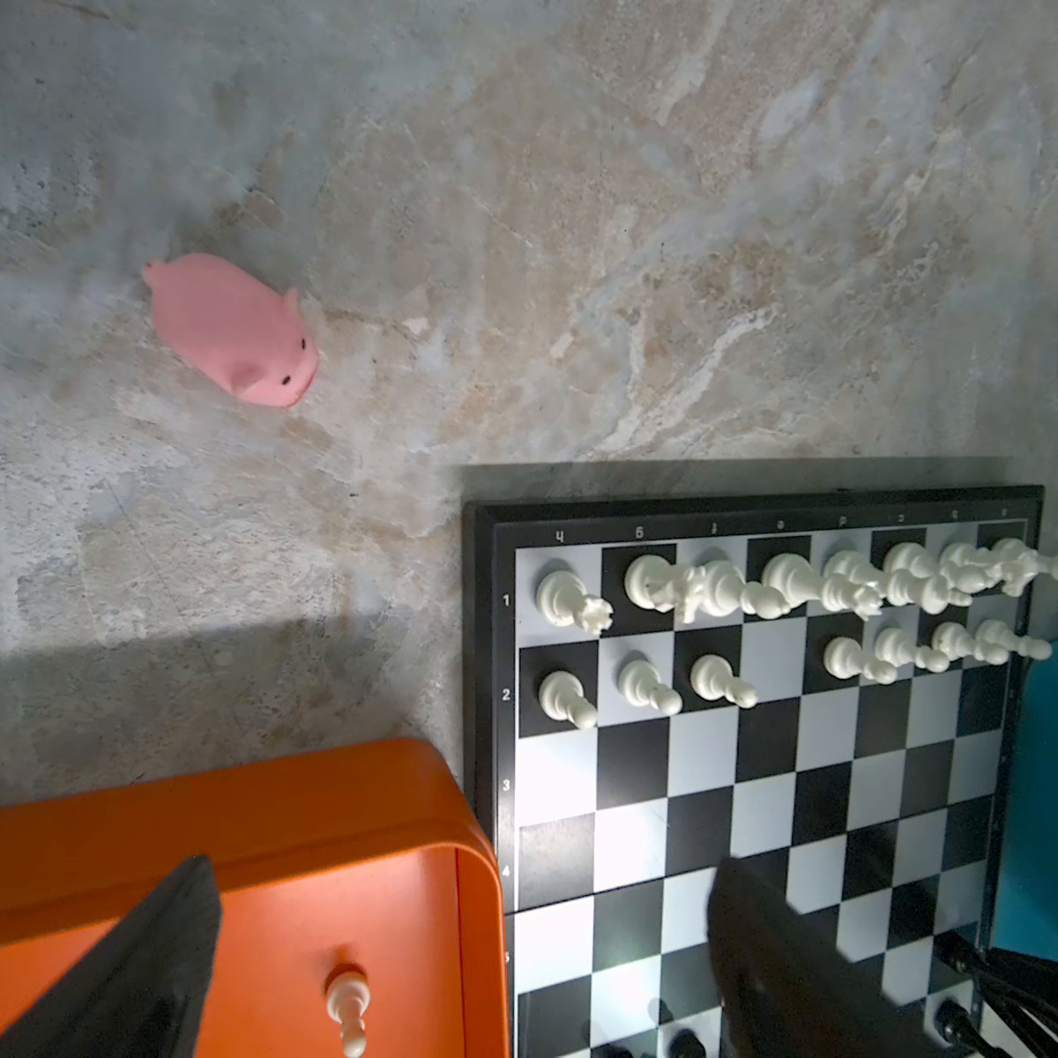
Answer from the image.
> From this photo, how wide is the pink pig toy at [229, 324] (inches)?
Probably around 1.1 in.
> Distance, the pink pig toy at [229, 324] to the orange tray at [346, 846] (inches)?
Best guess: 5.3 in.
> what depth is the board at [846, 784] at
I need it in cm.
26.3 cm from the camera.
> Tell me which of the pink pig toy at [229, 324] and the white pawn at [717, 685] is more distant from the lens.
The white pawn.
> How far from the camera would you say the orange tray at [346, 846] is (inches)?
It's 6.3 in away.
